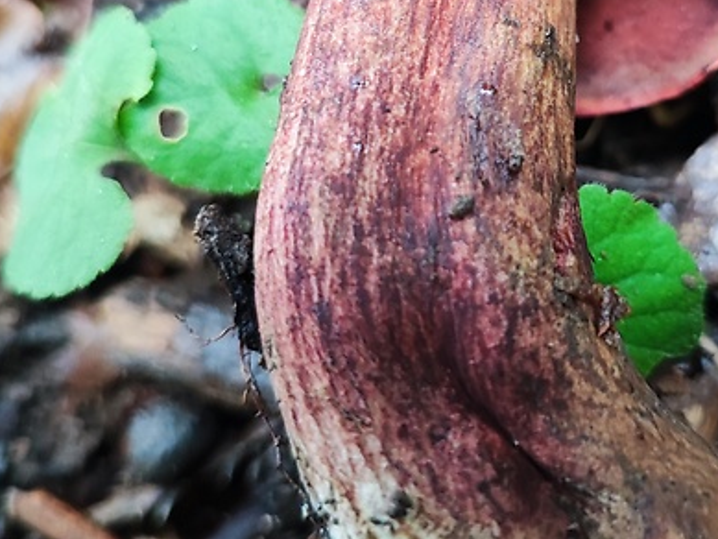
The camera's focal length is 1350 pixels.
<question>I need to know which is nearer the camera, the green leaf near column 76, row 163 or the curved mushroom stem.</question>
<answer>the curved mushroom stem</answer>
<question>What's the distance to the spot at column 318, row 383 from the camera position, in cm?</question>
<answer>approx. 12.6 cm</answer>
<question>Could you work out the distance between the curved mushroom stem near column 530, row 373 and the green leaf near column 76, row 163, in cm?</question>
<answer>approx. 6.6 cm</answer>
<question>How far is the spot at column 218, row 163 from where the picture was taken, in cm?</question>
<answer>approx. 15.5 cm</answer>
